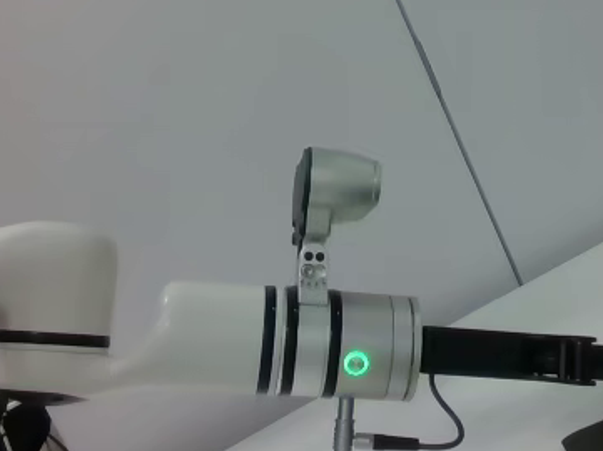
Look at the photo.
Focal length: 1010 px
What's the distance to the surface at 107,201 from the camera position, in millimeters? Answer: 839
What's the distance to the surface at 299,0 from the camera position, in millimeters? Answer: 828
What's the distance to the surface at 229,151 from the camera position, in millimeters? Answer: 844
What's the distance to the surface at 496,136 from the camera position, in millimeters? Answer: 879
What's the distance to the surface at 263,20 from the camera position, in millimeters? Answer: 826
